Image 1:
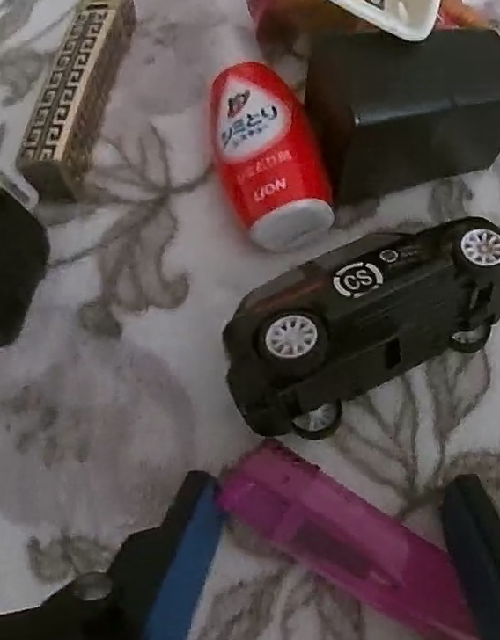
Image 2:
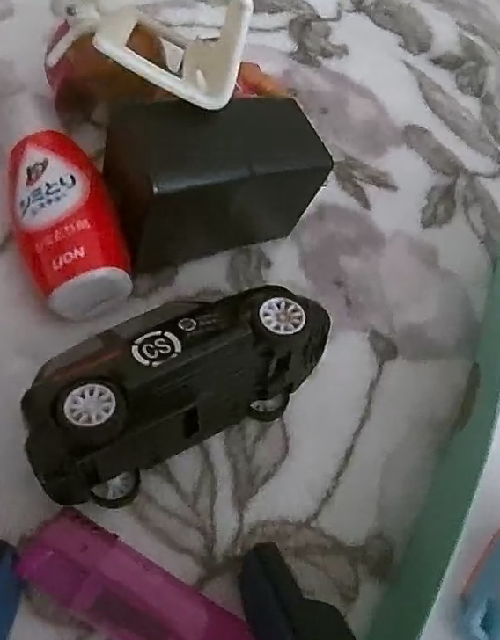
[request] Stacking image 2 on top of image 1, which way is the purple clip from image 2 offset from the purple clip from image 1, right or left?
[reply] left
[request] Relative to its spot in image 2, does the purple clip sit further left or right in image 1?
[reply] right
